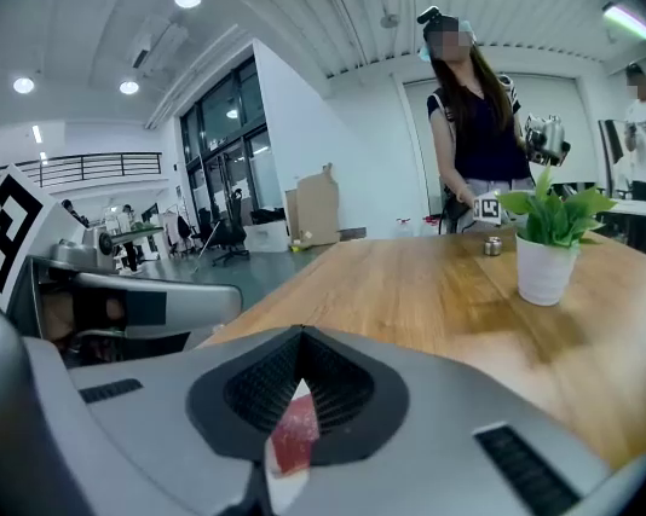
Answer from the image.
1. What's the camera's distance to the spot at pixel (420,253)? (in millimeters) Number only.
515
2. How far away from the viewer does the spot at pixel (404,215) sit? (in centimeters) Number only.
260.7
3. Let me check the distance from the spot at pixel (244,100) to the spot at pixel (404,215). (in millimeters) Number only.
4357
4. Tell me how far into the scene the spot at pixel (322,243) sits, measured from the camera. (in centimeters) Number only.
300.9
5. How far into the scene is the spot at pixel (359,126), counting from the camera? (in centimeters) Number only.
239.6
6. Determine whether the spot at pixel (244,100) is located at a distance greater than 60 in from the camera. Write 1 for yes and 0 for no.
1
